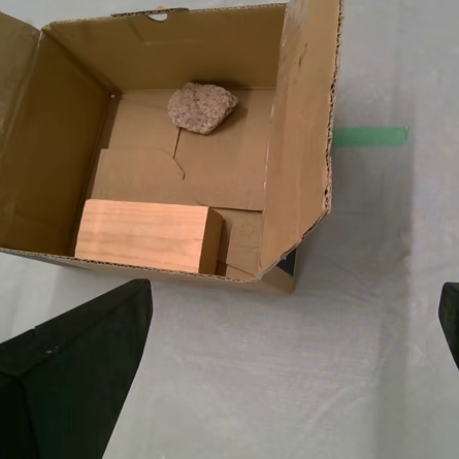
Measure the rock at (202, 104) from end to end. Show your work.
Actual size: about 4.9 cm
Opposite edges: (193, 132), (209, 83)
Size in the image = sqrt((209 - 193)^2 + (132 - 83)^2) = 52 px
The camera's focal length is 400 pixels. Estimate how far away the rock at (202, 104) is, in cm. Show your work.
Depth = focal length * actual size / size in the image = 400 * 4.9 / 52 = 37.7 cm
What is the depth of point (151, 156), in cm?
40.5
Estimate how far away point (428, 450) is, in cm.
28.5
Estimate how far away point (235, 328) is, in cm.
34.4
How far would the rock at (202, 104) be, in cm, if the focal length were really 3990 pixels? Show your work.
Depth = focal length * actual size / size in the image = 3990 * 4.9 / 52 = 376.0 cm
